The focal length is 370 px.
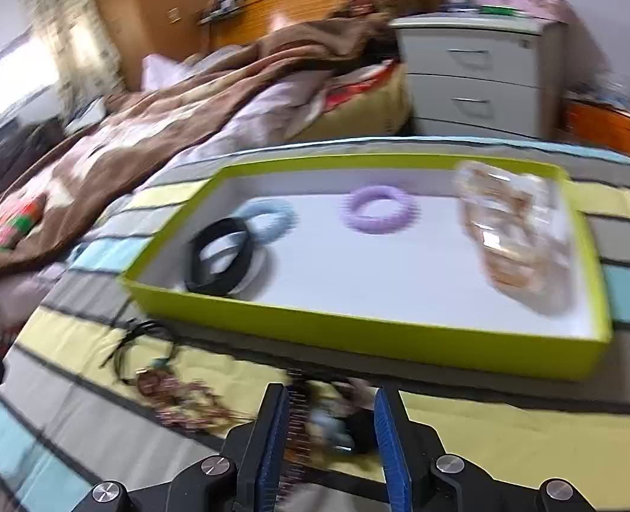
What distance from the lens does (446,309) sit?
0.598 feet

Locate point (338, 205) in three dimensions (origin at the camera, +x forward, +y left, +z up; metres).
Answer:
(0.279, -0.018, 0.038)

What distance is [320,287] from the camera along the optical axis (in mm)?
216

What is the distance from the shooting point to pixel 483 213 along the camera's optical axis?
18.2 cm

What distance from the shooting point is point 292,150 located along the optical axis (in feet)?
1.288

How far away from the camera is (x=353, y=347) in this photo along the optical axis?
0.171m

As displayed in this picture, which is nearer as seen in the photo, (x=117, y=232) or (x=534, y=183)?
(x=534, y=183)

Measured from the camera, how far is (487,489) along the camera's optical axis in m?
0.060

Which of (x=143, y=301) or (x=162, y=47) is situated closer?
(x=143, y=301)

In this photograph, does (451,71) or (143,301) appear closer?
(143,301)

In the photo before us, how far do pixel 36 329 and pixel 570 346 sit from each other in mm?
402

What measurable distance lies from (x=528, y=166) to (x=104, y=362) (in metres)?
0.322

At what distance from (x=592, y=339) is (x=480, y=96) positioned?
0.913m

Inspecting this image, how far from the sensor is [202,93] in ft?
3.671

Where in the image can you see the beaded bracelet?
(326, 422)

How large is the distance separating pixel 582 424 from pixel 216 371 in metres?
0.187

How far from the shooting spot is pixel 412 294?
19.5 cm

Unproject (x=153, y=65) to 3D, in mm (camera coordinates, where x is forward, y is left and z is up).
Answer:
(1746, 913, 1112)
